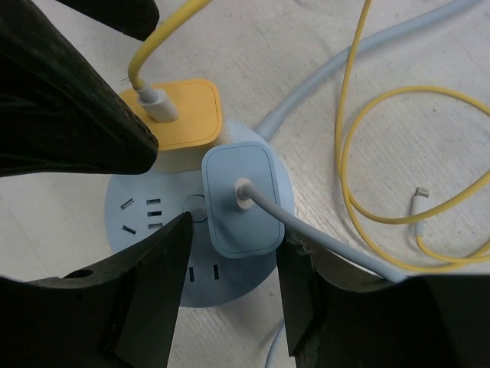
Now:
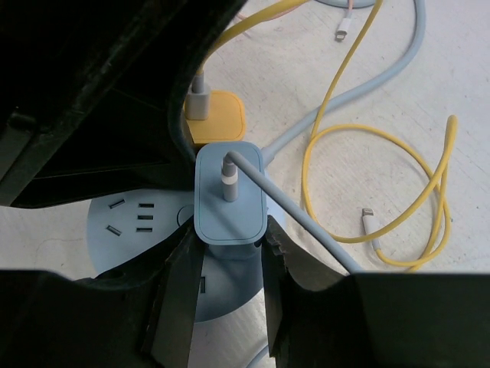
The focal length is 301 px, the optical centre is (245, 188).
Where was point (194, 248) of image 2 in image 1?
on the gripper
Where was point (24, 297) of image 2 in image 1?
on the gripper
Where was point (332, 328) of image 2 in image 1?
on the gripper
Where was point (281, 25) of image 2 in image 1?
out of view
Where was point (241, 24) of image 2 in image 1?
moved
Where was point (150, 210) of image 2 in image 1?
moved
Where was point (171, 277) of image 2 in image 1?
on the gripper
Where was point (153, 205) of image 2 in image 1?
moved
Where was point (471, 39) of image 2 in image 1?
out of view
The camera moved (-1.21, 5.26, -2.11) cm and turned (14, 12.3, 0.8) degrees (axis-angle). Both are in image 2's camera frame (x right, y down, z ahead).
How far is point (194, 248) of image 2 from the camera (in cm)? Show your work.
In image 1: it moves with the camera, so can't triangulate
Estimated depth ≈ 12.3 cm
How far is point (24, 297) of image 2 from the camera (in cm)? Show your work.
In image 1: it moves with the camera, so can't triangulate
Estimated depth ≈ 3.4 cm
